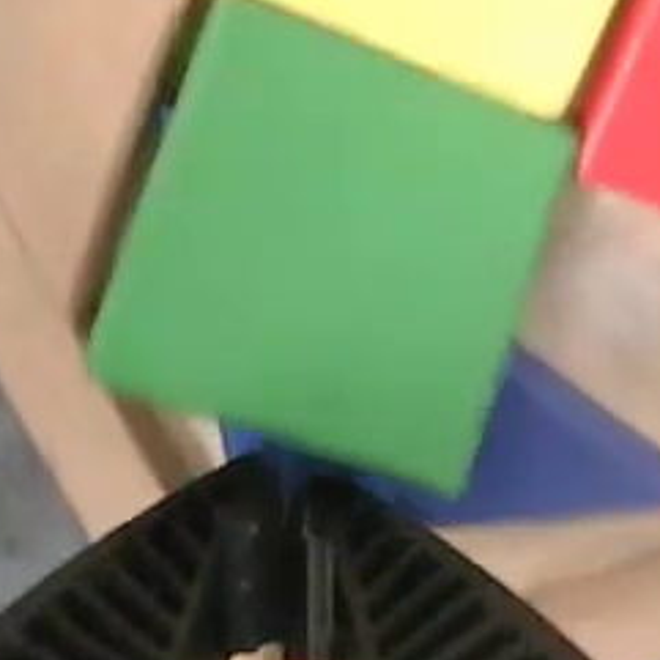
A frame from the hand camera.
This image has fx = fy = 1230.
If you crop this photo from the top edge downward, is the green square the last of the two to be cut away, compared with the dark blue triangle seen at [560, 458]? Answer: No
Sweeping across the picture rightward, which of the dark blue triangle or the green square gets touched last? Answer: The dark blue triangle
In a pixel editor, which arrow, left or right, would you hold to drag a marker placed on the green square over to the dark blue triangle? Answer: Right
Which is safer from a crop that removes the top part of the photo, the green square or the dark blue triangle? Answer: The dark blue triangle
